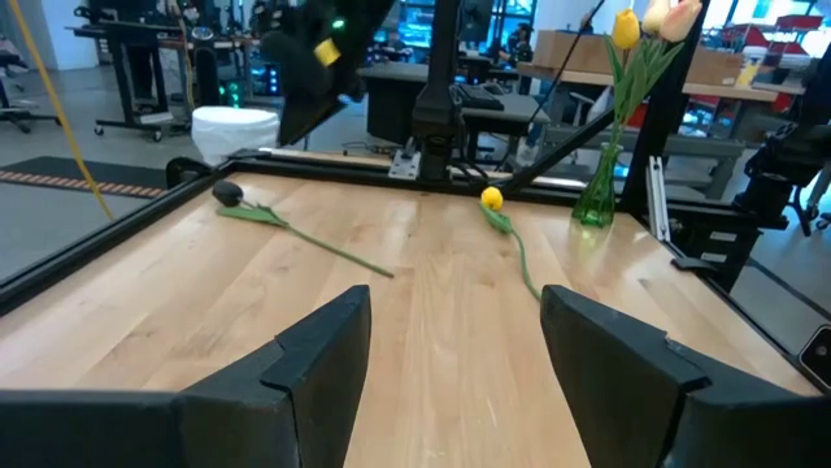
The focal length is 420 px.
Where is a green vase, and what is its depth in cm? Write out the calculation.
Location: (592, 212)
Edge pixels: (591, 226), (607, 143)
Span in the image = sqrt((607 - 591)**2 + (226 - 143)**2) = 85 px
True span ~ 13.5 cm
Distance = focal length * true span / span in the image = 420 * 13.5 / 85 = 66.7 cm
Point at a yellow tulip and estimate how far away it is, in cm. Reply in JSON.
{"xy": [627, 26], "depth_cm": 55.3}
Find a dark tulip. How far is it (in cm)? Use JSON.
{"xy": [226, 189], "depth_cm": 62.1}
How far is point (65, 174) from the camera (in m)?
3.125
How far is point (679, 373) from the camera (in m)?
0.063
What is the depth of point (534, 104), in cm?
155.2
